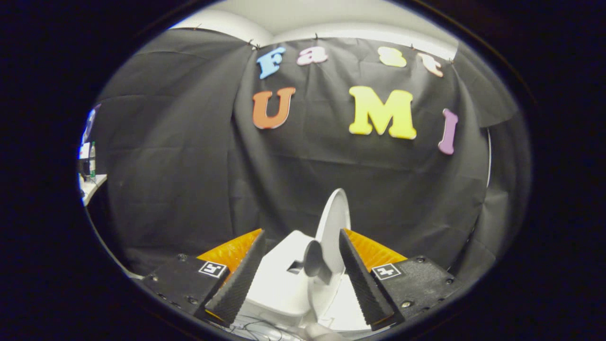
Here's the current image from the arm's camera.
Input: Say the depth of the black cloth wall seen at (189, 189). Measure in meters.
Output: 0.940 meters from the camera.
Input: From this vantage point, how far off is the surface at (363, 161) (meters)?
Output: That's 0.844 meters.
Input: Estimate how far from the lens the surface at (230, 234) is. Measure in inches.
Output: Depth: 48.7 inches.
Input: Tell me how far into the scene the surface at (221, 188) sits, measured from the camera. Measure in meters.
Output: Roughly 1.112 meters.
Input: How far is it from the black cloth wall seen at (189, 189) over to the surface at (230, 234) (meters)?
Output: 0.639 meters
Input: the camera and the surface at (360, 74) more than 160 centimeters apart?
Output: nope
